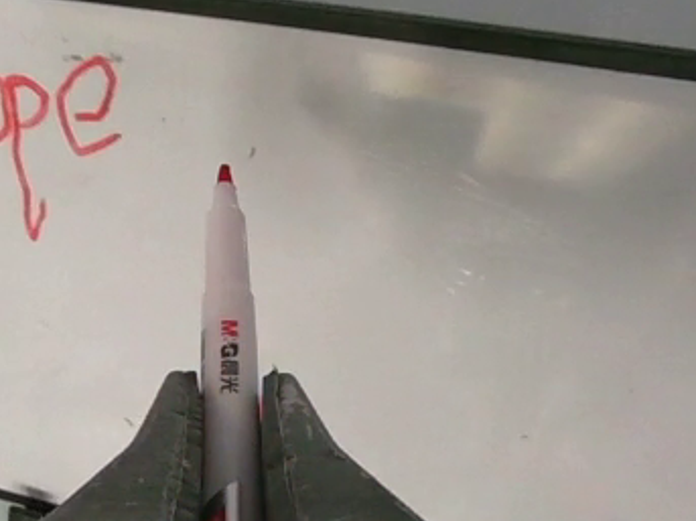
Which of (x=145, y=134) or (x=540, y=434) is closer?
(x=145, y=134)

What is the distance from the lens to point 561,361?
247mm

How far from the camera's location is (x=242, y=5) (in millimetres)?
211

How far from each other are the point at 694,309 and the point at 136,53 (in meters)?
0.16

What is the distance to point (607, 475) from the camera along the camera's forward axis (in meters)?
0.27

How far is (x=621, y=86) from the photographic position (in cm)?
20.3

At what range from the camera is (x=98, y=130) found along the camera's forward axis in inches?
9.33

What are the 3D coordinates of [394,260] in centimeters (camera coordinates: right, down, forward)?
(1.2, 0.0, 24.1)

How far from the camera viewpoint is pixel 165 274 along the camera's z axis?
0.26m

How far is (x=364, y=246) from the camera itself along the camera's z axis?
0.790ft

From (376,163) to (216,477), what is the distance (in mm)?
140

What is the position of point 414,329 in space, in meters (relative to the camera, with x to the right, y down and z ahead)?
(0.018, 0.020, 0.253)

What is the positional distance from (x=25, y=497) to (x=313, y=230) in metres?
0.18

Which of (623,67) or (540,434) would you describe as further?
(540,434)

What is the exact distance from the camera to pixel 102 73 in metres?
0.23

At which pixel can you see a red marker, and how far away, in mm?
(228, 311), 145 mm

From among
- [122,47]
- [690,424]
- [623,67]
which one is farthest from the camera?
[690,424]

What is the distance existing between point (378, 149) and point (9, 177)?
0.11 m
